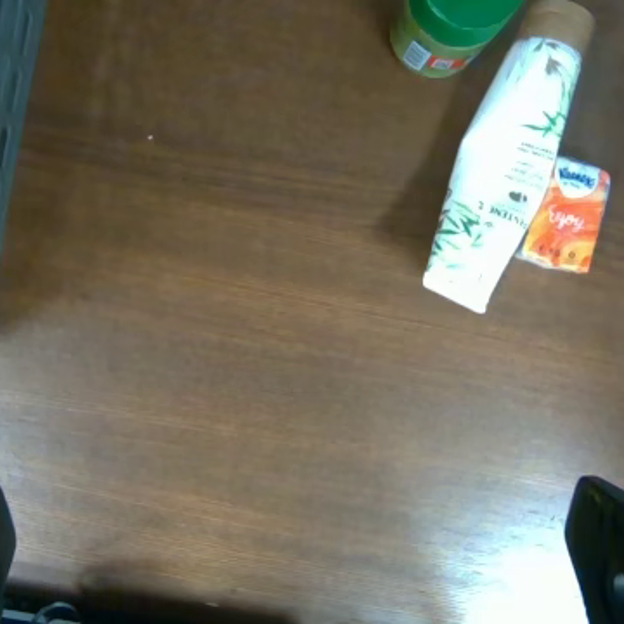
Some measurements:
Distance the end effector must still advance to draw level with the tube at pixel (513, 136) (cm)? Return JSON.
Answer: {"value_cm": 33.0}
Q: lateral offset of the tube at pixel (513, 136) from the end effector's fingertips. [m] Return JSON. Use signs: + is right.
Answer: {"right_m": 0.150}
